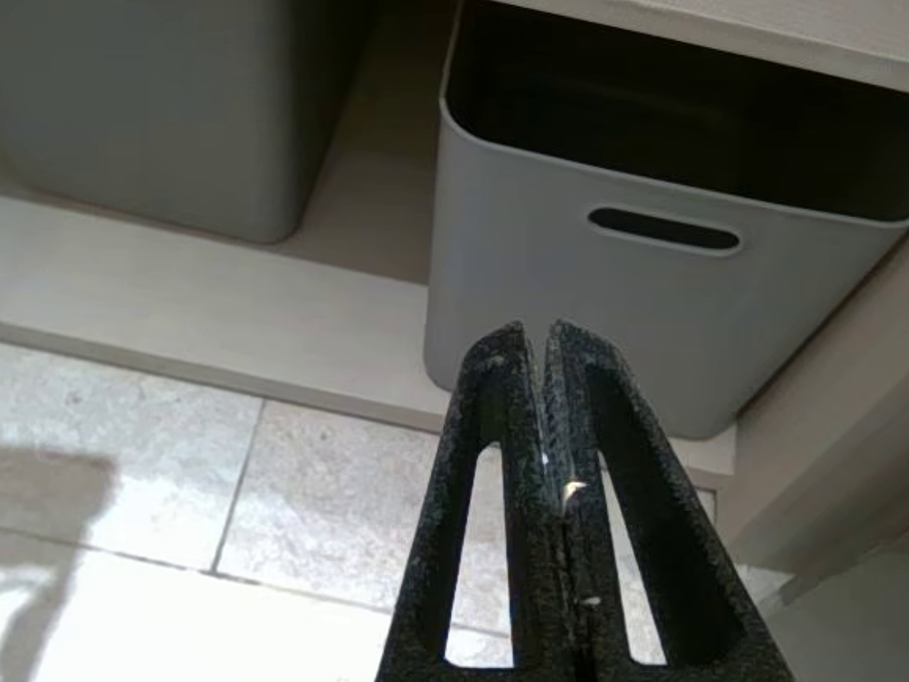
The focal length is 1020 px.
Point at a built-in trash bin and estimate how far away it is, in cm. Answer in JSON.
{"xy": [755, 148], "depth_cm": 75.7}
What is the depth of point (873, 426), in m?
0.555
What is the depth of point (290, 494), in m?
0.759
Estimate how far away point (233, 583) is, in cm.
73.1
